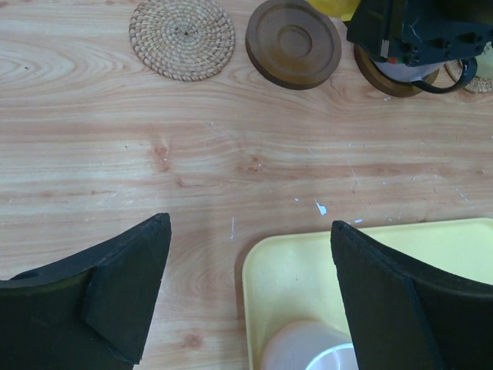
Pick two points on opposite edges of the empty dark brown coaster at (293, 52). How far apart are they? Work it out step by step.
Actual size ≈ 10.9 cm
Edge pixels: (251, 15), (332, 73)
Apparent size = √((332 − 251)² + (73 − 15)²) = 100 px
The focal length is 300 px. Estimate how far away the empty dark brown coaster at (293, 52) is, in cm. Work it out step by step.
Depth = focal length × actual size / apparent size = 300 × 10.9 / 100 = 32.7 cm
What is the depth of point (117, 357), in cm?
9.3
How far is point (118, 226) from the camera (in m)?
0.267
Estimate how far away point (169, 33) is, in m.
0.308
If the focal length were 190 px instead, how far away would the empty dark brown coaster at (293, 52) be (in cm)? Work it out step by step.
Depth = focal length × actual size / apparent size = 190 × 10.9 / 100 = 20.7 cm
